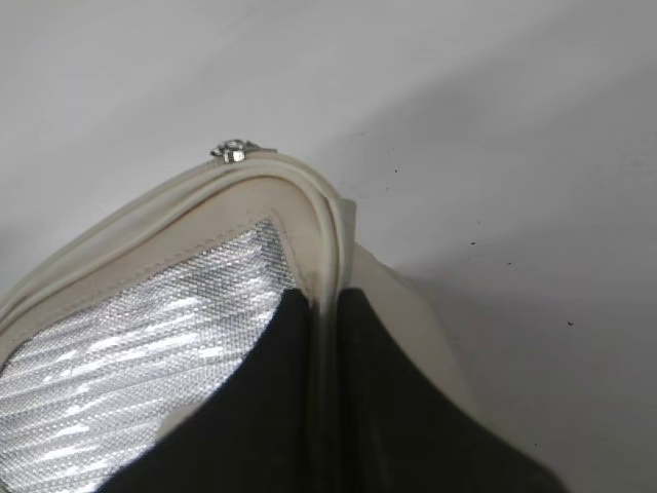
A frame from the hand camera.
Question: Estimate the camera's range to the spot at (484, 380). Answer in millimeters.
Answer: 257 mm

Question: Is the spot at (615, 92) at less than 600 mm from the camera?
Answer: yes

Question: The spot at (576, 262) is how far from the camera? Answer in millimeters.
Answer: 254 mm

Question: Distance of the spot at (305, 313) from the lens? Answer in millimeters.
Answer: 105 mm

Question: how far is the spot at (555, 324) from the spot at (615, 92) in real life
Answer in millimeters.
Answer: 126 mm

Question: Let me know the depth of the spot at (555, 324). Answer in millimeters.
Answer: 250 mm

Question: the camera and the spot at (44, 186) more than 1000 mm apart?
Answer: no

